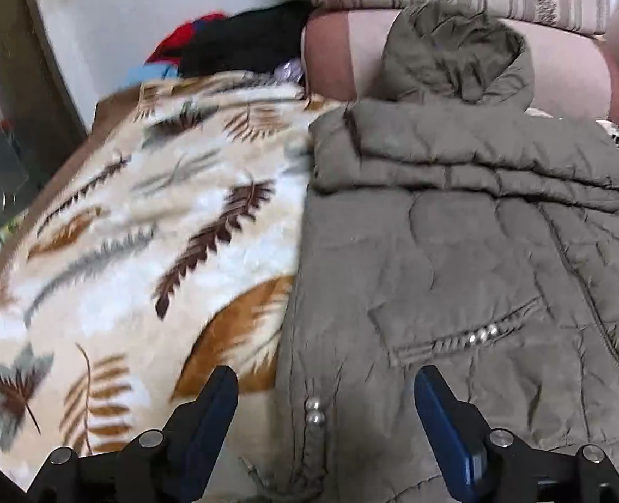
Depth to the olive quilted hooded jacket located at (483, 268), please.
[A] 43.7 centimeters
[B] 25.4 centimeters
[B]

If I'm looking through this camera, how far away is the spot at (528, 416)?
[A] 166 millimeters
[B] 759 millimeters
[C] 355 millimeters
[A]

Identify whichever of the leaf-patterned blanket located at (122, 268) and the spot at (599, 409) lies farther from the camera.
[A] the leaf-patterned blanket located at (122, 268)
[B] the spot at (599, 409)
[A]

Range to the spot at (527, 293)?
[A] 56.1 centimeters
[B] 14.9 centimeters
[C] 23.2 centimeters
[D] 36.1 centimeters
[C]

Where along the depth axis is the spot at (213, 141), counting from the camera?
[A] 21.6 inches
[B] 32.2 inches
[A]

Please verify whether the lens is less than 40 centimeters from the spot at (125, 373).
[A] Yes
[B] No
[A]

